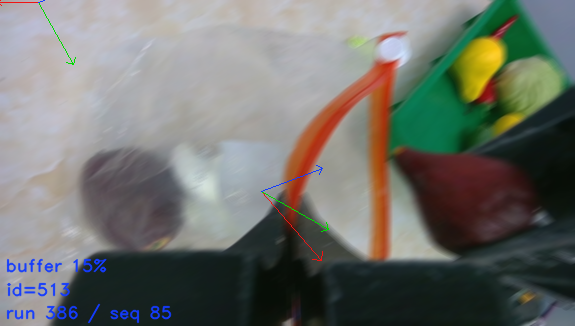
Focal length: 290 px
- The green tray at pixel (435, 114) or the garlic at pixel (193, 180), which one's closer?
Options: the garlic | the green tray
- the garlic
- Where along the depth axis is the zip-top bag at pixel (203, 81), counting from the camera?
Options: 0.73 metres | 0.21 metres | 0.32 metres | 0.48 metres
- 0.32 metres
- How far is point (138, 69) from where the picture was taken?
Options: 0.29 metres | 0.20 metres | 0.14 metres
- 0.29 metres
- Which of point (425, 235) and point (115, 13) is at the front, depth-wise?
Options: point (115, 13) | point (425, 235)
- point (115, 13)
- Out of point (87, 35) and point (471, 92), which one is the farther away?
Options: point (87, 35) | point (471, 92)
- point (471, 92)
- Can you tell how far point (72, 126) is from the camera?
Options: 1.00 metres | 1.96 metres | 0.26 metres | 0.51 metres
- 0.26 metres
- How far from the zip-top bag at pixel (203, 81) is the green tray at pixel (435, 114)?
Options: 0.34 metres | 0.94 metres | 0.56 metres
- 0.34 metres
